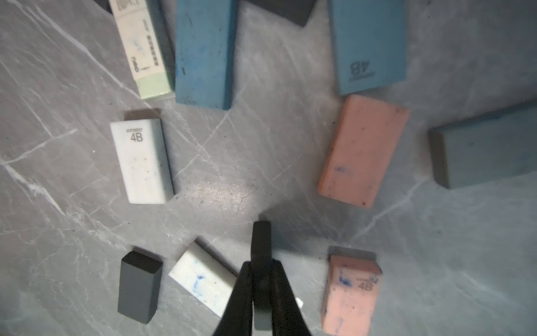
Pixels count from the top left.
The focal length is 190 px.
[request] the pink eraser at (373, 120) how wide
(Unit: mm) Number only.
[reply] 25
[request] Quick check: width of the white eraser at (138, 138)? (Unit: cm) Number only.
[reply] 2.6
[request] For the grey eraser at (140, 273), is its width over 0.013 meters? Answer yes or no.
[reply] yes
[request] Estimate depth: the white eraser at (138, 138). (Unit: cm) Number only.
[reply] 9.8
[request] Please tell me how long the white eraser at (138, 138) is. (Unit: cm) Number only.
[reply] 4.3
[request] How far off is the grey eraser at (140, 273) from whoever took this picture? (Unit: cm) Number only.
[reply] 12.3
